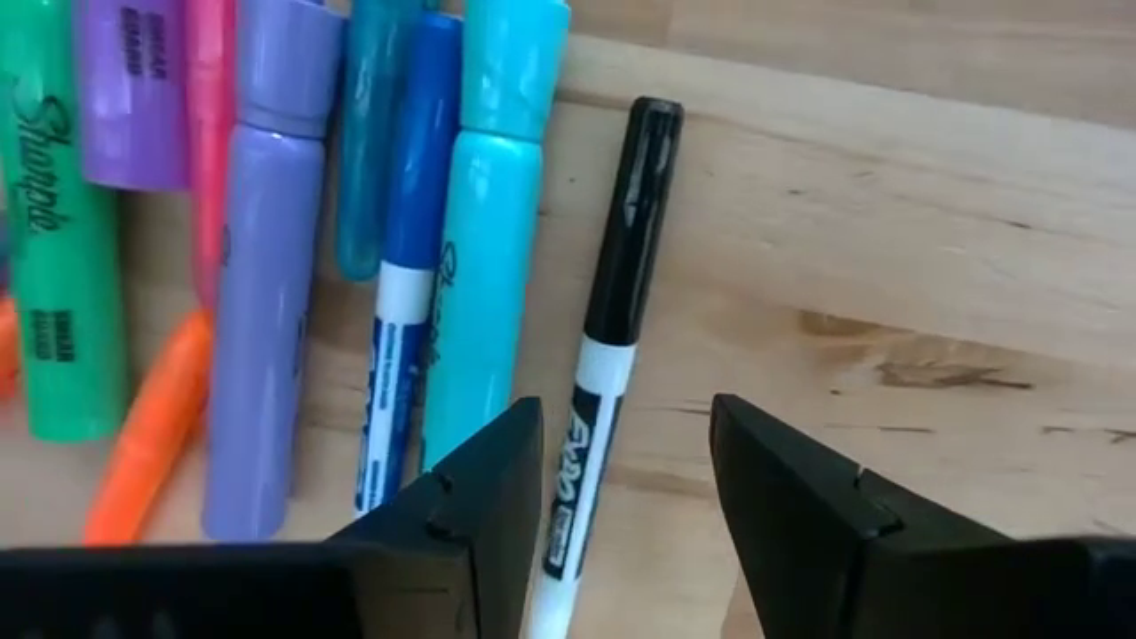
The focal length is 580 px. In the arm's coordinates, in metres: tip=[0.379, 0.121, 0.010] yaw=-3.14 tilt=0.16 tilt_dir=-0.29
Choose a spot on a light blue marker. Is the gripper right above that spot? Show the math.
Light blue marker: pixel (489, 231)
Spot straight below the gripper: (641, 374)
Gap right in the picture ≈ -0.028 m
Gap up in the picture ≈ 0.034 m
Picture right, in the arm's axes = (cos(yaw), sin(yaw)) = (cos(-3.14), sin(-3.14)) = (-1.000, -0.002)
Picture up, in the arm's axes = (-sin(yaw), cos(yaw)) = (0.002, -1.000)
Move = gap right × picture right + gap up × picture up = -0.028 × (-1.000, -0.002) + 0.034 × (0.002, -1.000) = (0.028, -0.034) m
Goal = tip + move = (0.379, 0.121) + (0.028, -0.034) = (0.407, 0.087) m
Length of the move = √(0.028² + (-0.034)²) = 0.044 m
Lined up (within 0.02 m)? 0.044 ≥ 0.02, so no
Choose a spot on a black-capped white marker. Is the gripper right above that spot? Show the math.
Black-capped white marker: pixel (604, 338)
Spot straight below the gripper: (641, 374)
Gap right in the picture ≈ -0.007 m
Gap up in the picture ≈ 0.011 m
Picture right, in the arm's axes = (cos(yaw), sin(yaw)) = (cos(-3.14), sin(-3.14)) = (-1.000, -0.002)
Picture up, in the arm's axes = (-sin(yaw), cos(yaw)) = (0.002, -1.000)
Move = gap right × picture right + gap up × picture up = -0.007 × (-1.000, -0.002) + 0.011 × (0.002, -1.000) = (0.007, -0.011) m
Goal = tip + move = (0.379, 0.121) + (0.007, -0.011) = (0.386, 0.110) m
Length of the move = √(0.007² + (-0.011)²) = 0.013 m
Lined up (within 0.02 m)? 0.013 < 0.02, so yes
